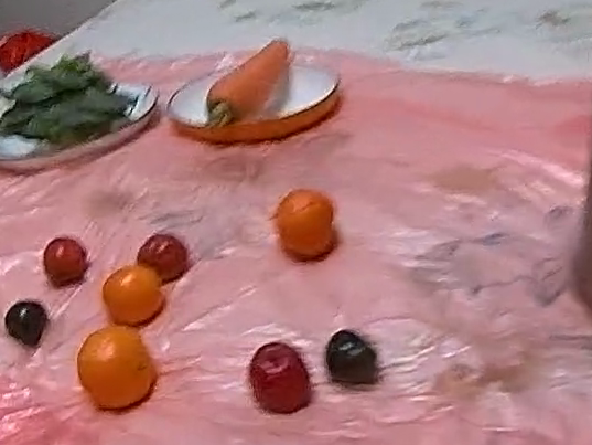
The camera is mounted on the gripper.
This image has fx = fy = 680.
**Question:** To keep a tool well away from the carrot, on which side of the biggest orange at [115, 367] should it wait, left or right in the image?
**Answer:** Left

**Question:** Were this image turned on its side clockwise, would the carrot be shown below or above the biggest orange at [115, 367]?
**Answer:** Below

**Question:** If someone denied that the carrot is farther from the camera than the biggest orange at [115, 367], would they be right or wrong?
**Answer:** Wrong

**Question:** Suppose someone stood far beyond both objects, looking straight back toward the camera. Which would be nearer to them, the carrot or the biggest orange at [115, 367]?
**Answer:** The carrot

